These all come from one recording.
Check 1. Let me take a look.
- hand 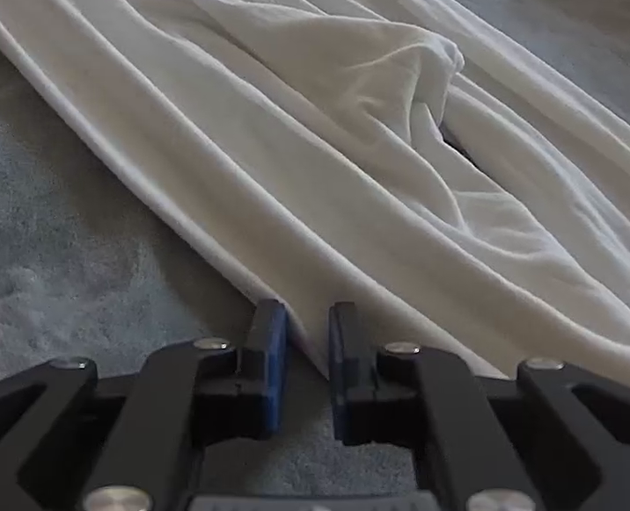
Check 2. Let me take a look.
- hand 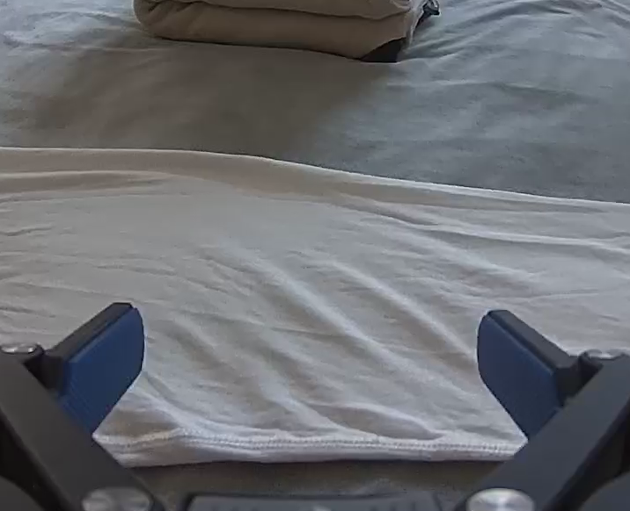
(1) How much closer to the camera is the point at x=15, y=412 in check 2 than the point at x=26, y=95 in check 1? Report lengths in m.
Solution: 0.119 meters
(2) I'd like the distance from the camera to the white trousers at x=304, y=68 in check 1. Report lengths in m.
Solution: approximately 0.227 meters
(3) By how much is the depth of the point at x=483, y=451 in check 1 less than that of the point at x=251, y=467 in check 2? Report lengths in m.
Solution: 0.117 meters
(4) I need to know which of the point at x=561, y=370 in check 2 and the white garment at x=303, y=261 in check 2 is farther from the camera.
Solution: the white garment at x=303, y=261 in check 2
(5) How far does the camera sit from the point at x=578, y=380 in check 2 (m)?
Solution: approximately 0.098 meters
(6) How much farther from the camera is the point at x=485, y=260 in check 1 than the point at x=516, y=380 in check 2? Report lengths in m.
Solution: 0.051 meters
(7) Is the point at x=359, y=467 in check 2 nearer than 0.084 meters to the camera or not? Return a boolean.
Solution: false
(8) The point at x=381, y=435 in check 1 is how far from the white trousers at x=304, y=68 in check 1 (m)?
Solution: approximately 0.161 meters
